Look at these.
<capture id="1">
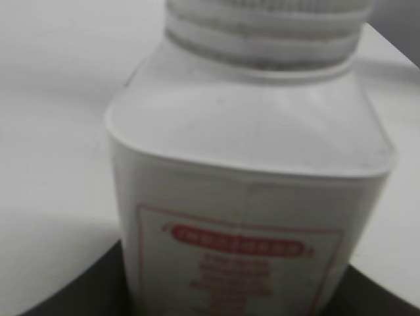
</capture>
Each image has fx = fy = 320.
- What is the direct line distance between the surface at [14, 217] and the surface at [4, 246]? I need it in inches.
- 0.6 inches
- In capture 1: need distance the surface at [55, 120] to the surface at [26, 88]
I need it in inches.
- 1.7 inches
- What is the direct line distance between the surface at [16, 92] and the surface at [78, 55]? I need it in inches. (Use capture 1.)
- 2.8 inches
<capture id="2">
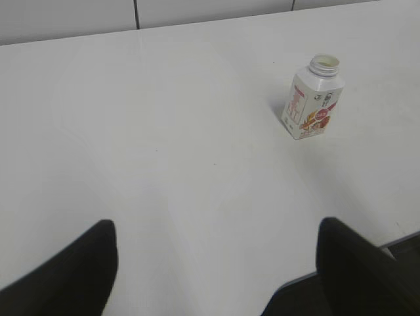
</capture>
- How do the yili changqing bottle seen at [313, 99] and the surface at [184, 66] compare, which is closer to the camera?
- the yili changqing bottle seen at [313, 99]
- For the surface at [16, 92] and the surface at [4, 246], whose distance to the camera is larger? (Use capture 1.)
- the surface at [16, 92]
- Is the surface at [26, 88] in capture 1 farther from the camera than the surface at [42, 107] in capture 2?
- no
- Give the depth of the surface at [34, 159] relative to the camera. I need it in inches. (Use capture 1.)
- 7.4 inches
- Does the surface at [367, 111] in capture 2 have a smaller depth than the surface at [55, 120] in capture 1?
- no
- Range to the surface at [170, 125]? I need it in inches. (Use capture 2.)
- 16.5 inches
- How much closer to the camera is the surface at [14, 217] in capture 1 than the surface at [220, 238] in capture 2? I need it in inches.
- 5.9 inches
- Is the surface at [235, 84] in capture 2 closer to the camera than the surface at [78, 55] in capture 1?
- no
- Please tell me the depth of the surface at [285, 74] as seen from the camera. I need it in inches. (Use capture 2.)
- 20.1 inches
